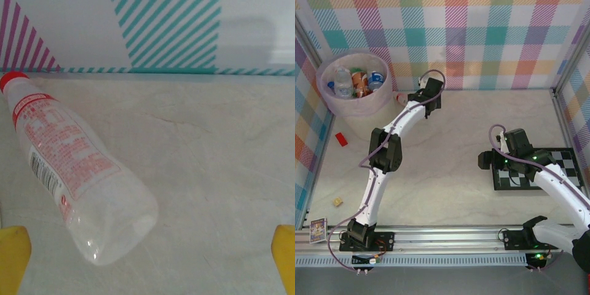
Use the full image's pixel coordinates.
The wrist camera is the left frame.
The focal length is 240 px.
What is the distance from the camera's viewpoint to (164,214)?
0.615ft

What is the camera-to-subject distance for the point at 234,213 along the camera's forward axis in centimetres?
17.9

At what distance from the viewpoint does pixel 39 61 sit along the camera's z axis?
277mm

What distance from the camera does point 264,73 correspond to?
0.778 ft

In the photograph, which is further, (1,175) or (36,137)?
(1,175)

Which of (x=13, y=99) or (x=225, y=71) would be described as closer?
(x=13, y=99)

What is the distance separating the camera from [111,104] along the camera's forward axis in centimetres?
23.8

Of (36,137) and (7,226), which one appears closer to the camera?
(36,137)

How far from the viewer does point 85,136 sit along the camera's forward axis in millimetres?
170

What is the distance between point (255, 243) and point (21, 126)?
194 millimetres

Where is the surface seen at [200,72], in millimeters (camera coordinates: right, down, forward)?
(55, -78, 251)

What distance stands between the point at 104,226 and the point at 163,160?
8.5 cm

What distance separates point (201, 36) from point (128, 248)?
18.3 cm

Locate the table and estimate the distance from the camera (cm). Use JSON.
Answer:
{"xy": [232, 154], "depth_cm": 19.7}

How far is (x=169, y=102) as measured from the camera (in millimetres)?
227

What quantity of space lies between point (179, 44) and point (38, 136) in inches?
5.82

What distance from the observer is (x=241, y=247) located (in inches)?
6.65

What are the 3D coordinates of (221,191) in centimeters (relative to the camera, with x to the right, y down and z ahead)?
(5.7, 3.4, 18.7)
